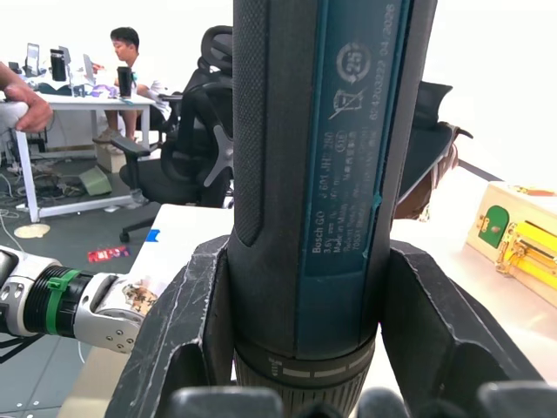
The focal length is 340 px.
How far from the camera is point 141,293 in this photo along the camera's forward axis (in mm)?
330

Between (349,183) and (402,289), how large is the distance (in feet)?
0.091

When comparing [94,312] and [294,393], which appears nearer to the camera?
[294,393]

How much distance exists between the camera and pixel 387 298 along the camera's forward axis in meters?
0.079

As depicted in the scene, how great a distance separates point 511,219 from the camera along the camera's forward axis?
0.592 meters

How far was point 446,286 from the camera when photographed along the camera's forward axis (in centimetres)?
6.5

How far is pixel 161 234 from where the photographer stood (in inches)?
22.80

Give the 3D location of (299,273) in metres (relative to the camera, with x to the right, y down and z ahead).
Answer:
(0.004, 0.013, 0.067)

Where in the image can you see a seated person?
(126, 50)

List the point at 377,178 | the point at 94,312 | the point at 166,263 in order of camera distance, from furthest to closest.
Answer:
the point at 166,263
the point at 94,312
the point at 377,178

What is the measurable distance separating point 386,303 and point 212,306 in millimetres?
41

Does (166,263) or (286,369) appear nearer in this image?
(286,369)

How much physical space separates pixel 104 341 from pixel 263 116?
333 millimetres

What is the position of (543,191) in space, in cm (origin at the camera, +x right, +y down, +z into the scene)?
(47.9, -2.8, 61.5)

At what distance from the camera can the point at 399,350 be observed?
0.074 metres

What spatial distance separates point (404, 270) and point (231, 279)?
0.123 feet

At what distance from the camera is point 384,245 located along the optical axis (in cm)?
7.1

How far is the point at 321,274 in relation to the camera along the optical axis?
2.63 inches
